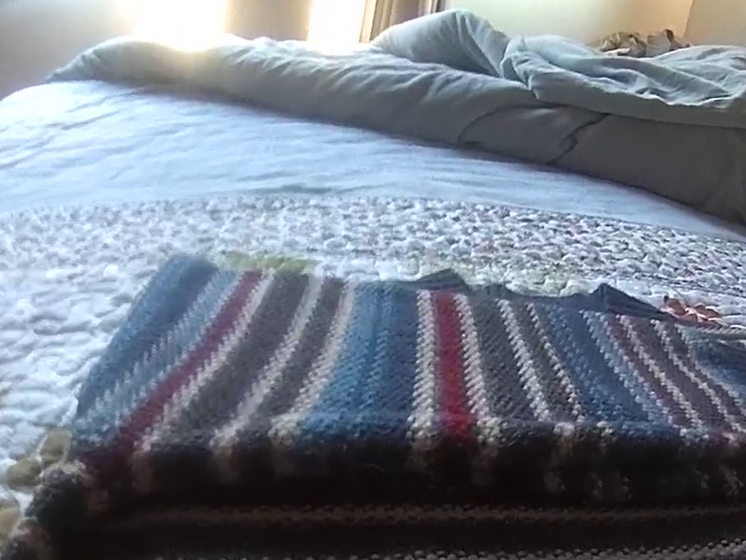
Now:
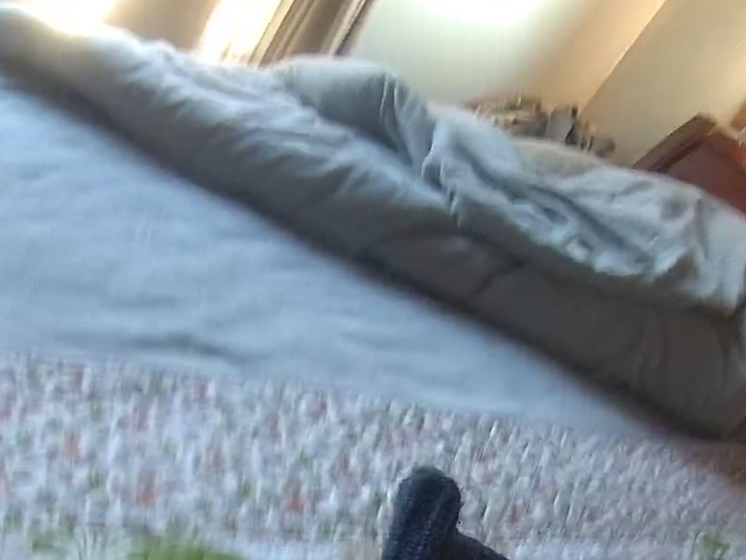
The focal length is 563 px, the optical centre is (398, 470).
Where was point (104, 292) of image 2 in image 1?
[231, 173]
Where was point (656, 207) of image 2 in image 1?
[728, 61]
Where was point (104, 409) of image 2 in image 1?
[223, 215]
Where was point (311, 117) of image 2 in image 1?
[404, 61]
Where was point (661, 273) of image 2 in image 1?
[733, 100]
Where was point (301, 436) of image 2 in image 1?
[386, 216]
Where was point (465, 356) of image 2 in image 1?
[560, 189]
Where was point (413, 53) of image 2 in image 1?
[504, 15]
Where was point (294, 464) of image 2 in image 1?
[377, 226]
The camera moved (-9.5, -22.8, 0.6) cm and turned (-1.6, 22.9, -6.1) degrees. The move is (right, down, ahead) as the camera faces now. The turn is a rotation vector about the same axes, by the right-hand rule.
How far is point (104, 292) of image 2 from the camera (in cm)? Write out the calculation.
In image 1: (231, 173)
Lens distortion: too large to triangulate
Depth ≈ 44.0 cm
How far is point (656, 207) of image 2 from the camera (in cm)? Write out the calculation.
In image 1: (728, 61)
Lens distortion: too large to triangulate
Depth ≈ 82.0 cm
